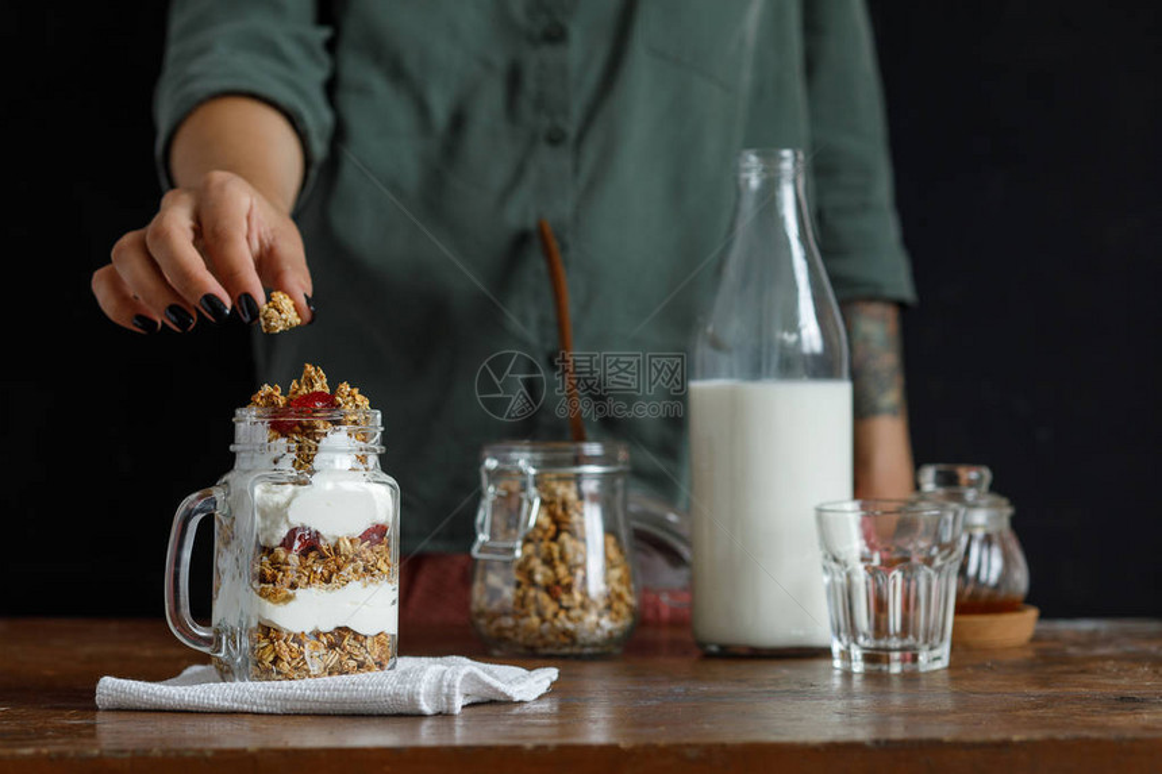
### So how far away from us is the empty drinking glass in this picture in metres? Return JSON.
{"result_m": 0.980}

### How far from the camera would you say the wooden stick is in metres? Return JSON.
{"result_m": 1.118}

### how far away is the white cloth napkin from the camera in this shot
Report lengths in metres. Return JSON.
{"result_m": 0.839}

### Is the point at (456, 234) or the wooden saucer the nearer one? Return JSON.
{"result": "wooden saucer"}

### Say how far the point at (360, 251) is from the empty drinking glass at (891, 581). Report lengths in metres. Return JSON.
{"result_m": 0.555}

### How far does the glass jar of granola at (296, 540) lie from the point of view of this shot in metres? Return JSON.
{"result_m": 0.870}

